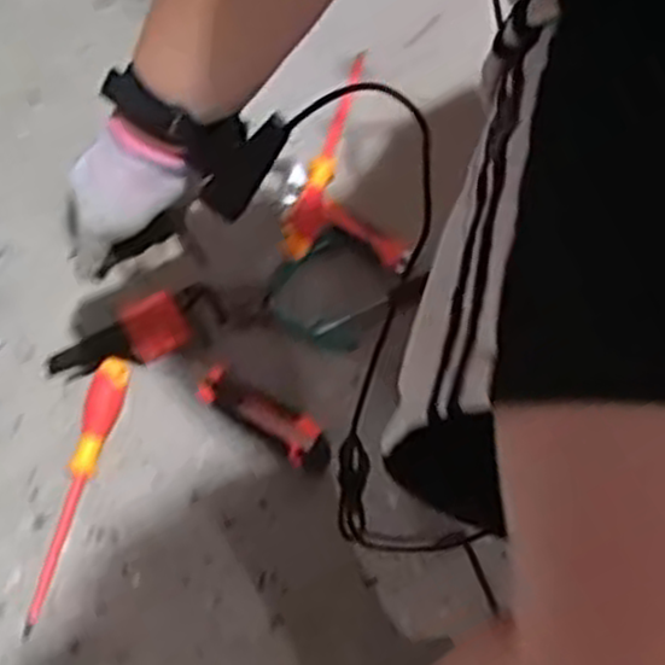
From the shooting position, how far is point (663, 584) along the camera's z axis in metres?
0.278

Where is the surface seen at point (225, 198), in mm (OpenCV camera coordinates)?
(-68, -84, 587)

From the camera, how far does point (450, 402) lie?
38.2 centimetres

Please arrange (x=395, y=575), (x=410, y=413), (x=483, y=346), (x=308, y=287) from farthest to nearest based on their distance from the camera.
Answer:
1. (x=308, y=287)
2. (x=395, y=575)
3. (x=410, y=413)
4. (x=483, y=346)

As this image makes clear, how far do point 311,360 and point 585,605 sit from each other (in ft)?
1.959

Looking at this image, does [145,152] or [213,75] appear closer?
[213,75]

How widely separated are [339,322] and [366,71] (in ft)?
0.949

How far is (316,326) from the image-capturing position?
884 mm

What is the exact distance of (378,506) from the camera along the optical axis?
33.14 inches

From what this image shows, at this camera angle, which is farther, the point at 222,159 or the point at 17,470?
the point at 17,470

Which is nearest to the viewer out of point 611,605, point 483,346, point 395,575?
point 611,605

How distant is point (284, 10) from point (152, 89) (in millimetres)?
106

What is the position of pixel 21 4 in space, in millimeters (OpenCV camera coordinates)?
(-346, -365, 1038)

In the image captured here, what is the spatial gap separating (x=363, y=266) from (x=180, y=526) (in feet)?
0.991

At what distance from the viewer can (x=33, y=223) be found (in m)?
0.939

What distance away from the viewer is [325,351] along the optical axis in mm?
872

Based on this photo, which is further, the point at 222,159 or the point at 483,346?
the point at 222,159

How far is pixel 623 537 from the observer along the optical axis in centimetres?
28.8

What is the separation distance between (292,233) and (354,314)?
96mm

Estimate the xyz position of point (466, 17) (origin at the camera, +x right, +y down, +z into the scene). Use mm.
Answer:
(143, -335, 1001)

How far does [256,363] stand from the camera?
2.864 feet

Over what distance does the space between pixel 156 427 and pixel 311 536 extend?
6.88 inches

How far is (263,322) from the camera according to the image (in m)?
0.885
